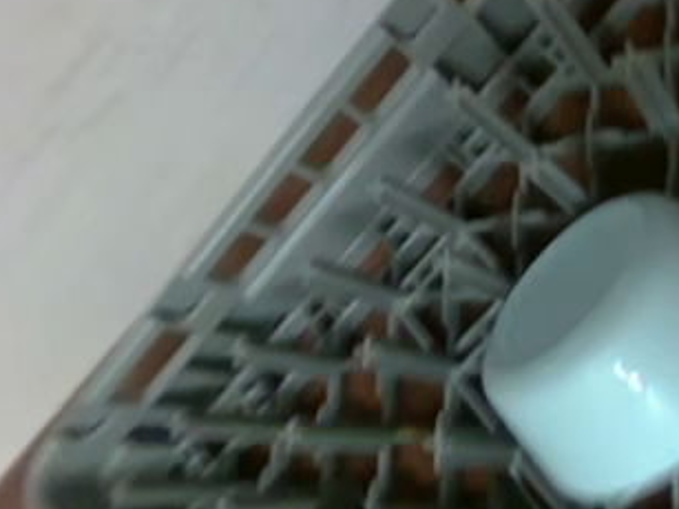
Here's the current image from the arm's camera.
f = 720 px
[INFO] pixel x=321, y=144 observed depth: 0.364m
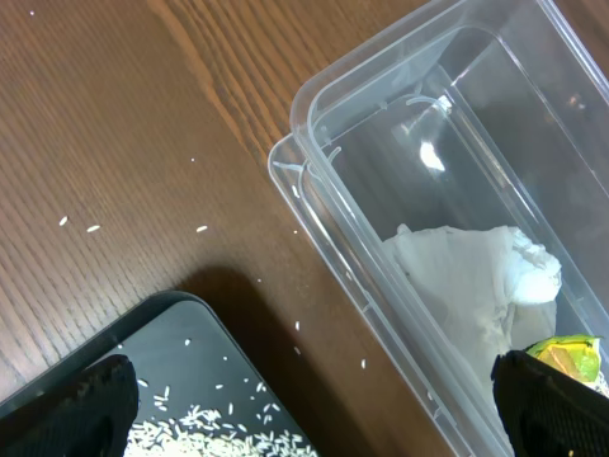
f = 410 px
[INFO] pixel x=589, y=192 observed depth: 0.294m
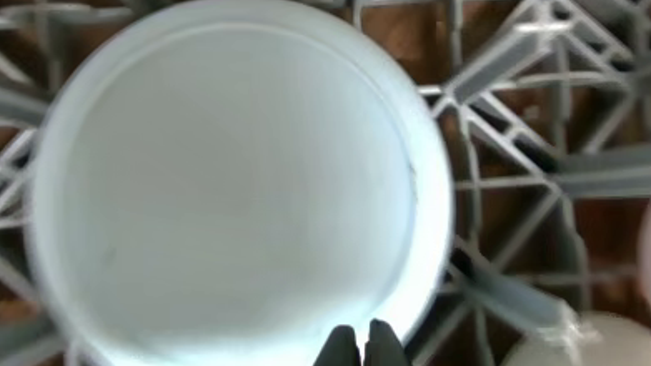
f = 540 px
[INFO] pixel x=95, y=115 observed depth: 0.121m
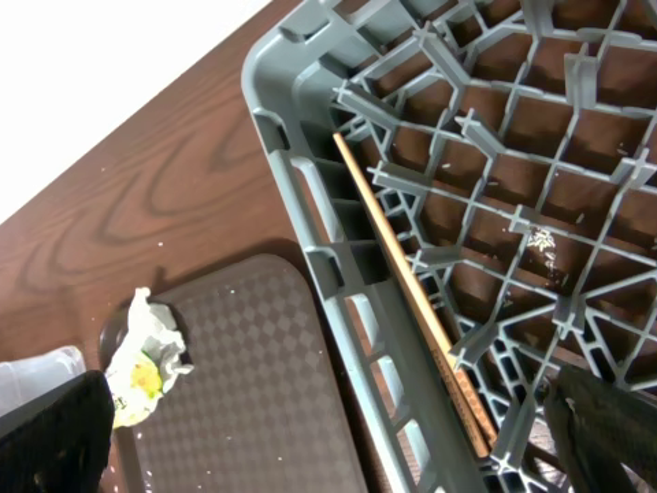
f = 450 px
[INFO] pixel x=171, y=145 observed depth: 0.462m
